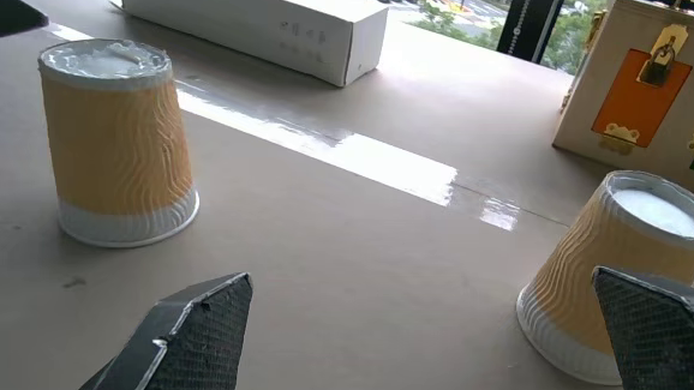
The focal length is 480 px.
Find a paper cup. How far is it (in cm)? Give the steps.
Location: (127, 195)
Endpoints: (106, 39), (133, 245)
Span in the image = √((133 − 106)² + (245 − 39)²) = 208 px
True span ≈ 10.3 cm
Distance from the camera = focal length × true span / span in the image = 480 × 10.3 / 208 = 23.8 cm
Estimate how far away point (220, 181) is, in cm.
30.4
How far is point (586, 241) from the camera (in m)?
0.221
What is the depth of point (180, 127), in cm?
24.3
